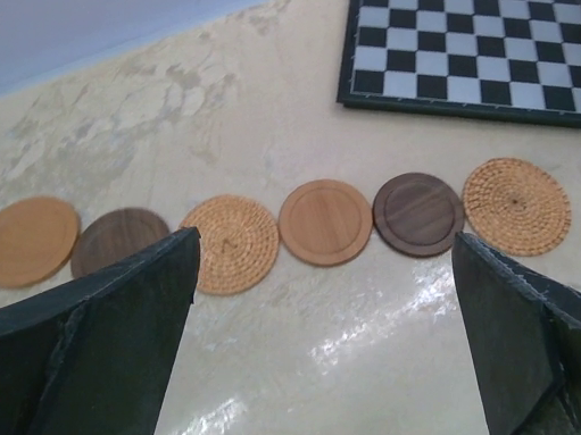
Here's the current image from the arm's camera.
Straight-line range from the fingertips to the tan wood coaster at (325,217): twenty-eight centimetres.
